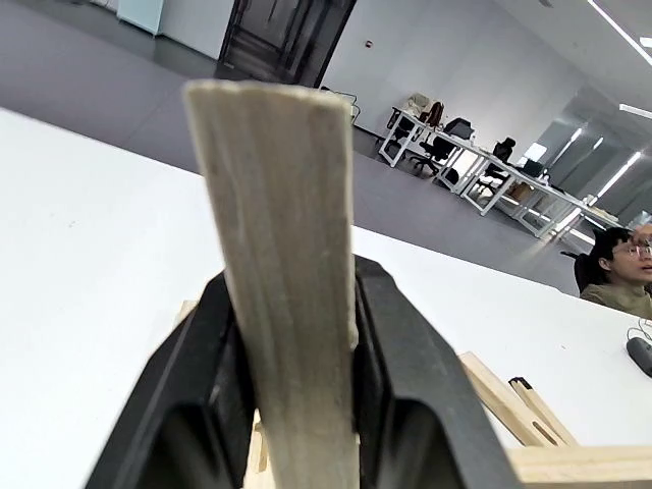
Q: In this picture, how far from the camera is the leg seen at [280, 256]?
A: 5.7cm
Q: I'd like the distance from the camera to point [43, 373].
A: 18.4cm
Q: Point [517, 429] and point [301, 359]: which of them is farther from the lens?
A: Point [517, 429]
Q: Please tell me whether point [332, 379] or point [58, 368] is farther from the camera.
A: Point [58, 368]
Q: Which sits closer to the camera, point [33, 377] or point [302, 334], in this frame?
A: Point [302, 334]
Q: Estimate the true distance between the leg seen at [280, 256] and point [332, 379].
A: 3.0cm
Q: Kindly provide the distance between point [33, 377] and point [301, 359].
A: 20.9cm
